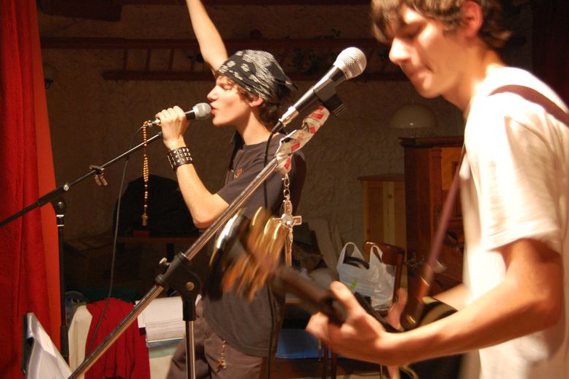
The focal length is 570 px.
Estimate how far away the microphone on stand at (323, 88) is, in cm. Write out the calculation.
Opposite edges: (356, 47), (274, 134)
True span: about 24.9 cm
Apparent span = sqrt((356 - 274)^2 + (134 - 47)^2) = 120 px
Distance from the camera = focal length * true span / apparent span = 570 * 24.9 / 120 = 118.3 cm
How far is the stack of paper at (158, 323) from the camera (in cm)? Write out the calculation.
Opposite edges: (160, 297), (160, 342)
True span: about 22.4 cm
Apparent span = 342 - 297 = 45 px
Distance from the camera = focal length * true span / apparent span = 570 * 22.4 / 45 = 283.7 cm
